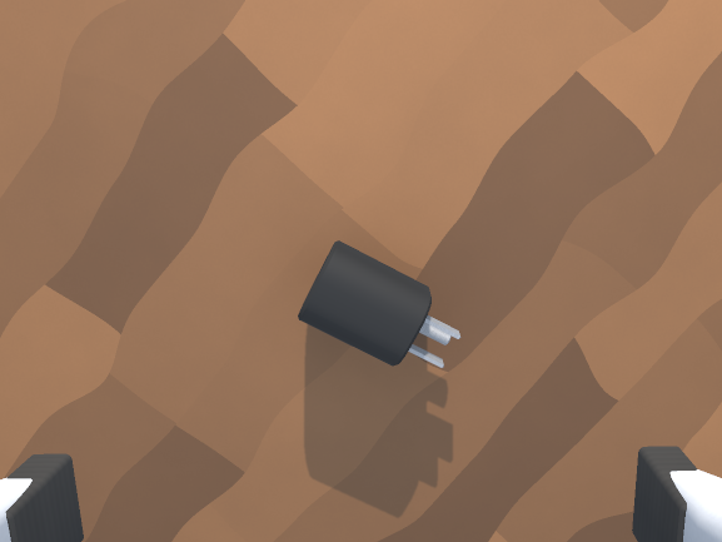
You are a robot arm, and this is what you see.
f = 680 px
[request] For the charger, give the up-or-down offset from the gripper's boresight in the wrist image. In centimetres, please. Answer in a sentence.
[reply] Shift 0.4 cm up to line up.
[request] What is the distance between the camera and pixel (x=164, y=152) in centimetres? Answer in a sentence.
[reply] The depth is 25.4 cm.
[request] Please give the horizontal and the vertical move that line up the jaws with pixel (x=453, y=217). In centimetres, please. Reply in plain English.
[reply] Needs 2.8 cm right and 3.1 cm up to point at pixel (x=453, y=217).
[request] Which way and how far, horizontally and vertically, to line the fingers up with pixel (x=164, y=152) in centimetres? Answer in a sentence.
[reply] I'd say 8.1 cm left and 5.6 cm up.
